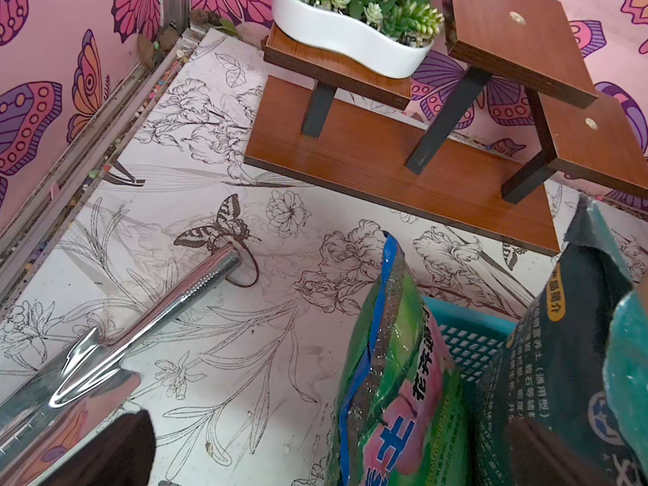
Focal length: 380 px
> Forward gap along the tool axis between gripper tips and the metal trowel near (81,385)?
~0.155 metres
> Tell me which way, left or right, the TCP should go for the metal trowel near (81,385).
Left
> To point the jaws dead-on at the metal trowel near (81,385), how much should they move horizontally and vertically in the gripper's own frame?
Left by 0.202 metres, down by 0.160 metres
